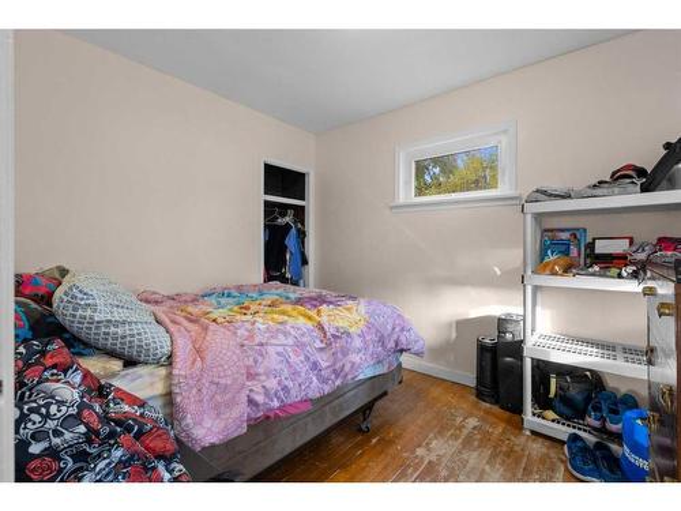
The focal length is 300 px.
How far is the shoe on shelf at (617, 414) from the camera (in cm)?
164.0
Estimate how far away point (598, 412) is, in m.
1.660
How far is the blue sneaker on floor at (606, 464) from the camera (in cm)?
143.4
